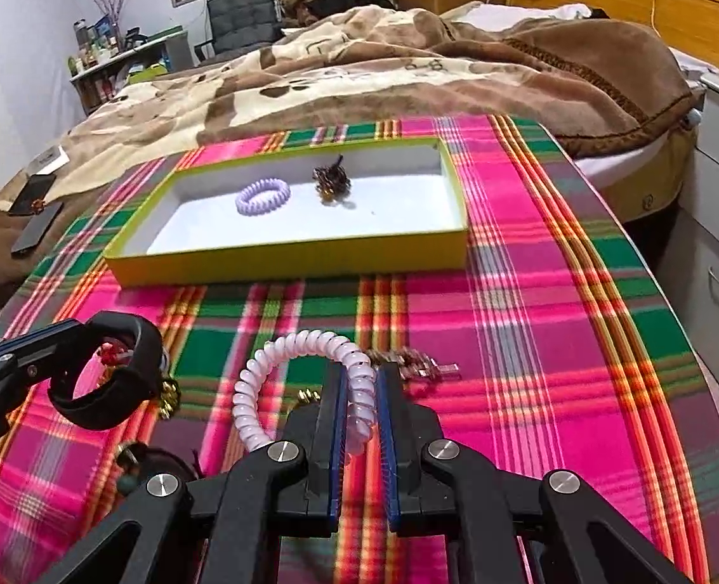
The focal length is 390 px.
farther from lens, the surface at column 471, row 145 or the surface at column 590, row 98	the surface at column 590, row 98
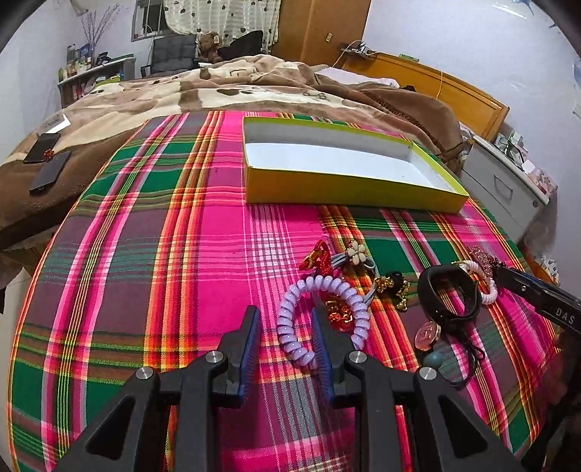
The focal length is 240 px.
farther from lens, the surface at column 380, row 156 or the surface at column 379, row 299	the surface at column 380, row 156
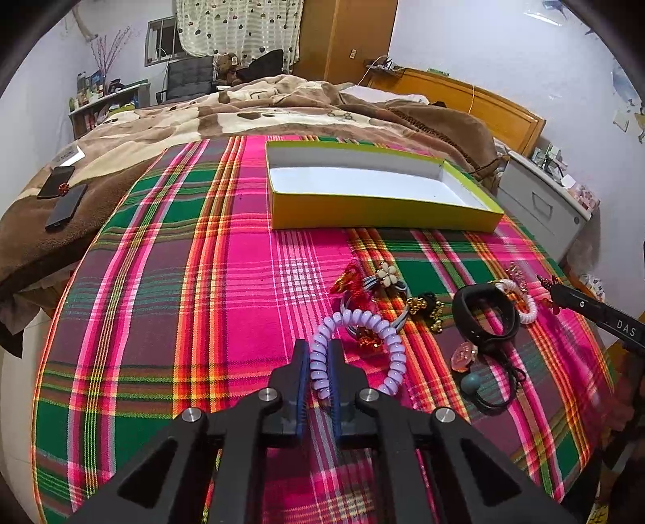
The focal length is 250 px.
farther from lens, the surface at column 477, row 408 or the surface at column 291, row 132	the surface at column 291, row 132
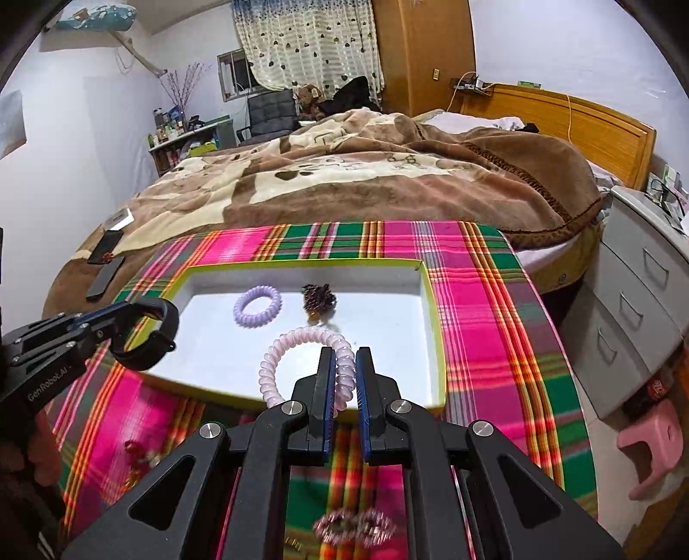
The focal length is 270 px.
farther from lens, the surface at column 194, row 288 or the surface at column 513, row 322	the surface at column 194, row 288
